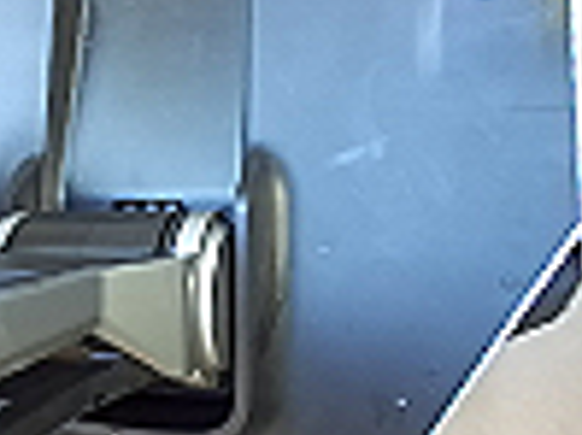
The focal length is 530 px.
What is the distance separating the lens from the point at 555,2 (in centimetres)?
39.5

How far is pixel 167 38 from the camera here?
47.4 cm

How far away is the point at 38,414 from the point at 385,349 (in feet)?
0.826

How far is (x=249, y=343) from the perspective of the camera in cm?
39.7

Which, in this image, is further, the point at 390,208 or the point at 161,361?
the point at 390,208

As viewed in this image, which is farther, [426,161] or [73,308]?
[426,161]

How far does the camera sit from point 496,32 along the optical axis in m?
0.402

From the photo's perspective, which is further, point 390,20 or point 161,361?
point 390,20

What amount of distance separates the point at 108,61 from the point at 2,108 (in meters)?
0.115

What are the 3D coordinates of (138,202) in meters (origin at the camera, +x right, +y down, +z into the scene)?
(-0.135, -0.013, 0.455)

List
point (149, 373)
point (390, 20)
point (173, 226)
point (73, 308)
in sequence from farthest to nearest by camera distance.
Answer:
point (390, 20), point (173, 226), point (149, 373), point (73, 308)

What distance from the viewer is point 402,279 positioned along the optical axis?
397 millimetres

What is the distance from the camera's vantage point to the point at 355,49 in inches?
16.40

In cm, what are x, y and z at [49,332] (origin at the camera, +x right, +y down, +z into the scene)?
(-9.8, 4.7, 20.4)

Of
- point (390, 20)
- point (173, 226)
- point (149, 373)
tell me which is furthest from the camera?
point (390, 20)

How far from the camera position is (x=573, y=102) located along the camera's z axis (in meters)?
0.391

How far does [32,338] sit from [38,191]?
0.320 meters

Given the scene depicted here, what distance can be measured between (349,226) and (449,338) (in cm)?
10.3

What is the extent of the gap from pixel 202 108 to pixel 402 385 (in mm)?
271

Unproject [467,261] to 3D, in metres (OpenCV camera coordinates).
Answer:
(0.121, 0.031, 0.394)

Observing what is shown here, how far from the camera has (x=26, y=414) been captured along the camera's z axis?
203 millimetres

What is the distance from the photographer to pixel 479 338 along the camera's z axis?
38.9cm

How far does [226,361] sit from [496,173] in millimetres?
232
